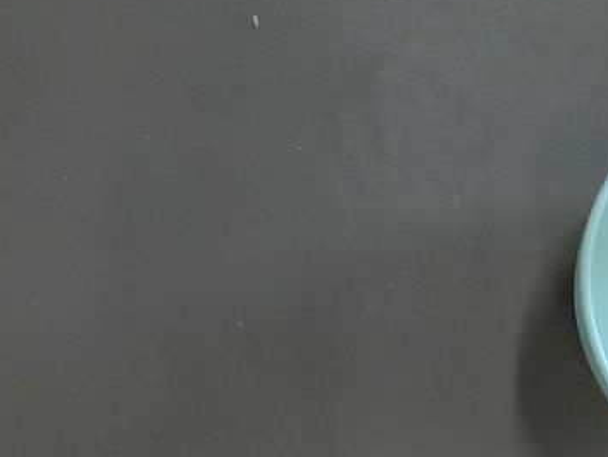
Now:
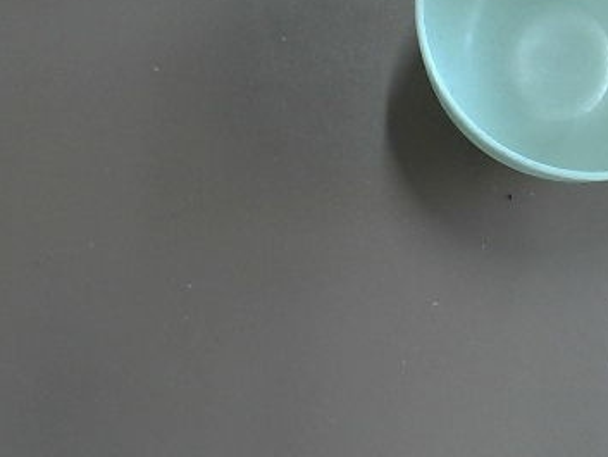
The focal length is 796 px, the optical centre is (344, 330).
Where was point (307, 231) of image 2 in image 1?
out of view
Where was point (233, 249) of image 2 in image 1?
out of view
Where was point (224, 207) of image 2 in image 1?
out of view
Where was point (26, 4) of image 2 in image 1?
[86, 249]
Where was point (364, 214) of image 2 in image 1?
out of view
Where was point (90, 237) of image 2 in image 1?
out of view
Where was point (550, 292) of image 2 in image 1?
out of view
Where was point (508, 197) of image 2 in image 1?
out of view
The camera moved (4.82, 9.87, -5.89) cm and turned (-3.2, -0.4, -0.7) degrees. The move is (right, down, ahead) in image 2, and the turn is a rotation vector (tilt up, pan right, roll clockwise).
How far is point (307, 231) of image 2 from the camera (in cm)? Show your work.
In image 1: out of view, so can't triangulate
Depth ≈ 35.7 cm
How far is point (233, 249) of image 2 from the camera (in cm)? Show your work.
In image 1: out of view, so can't triangulate
Depth ≈ 35.6 cm
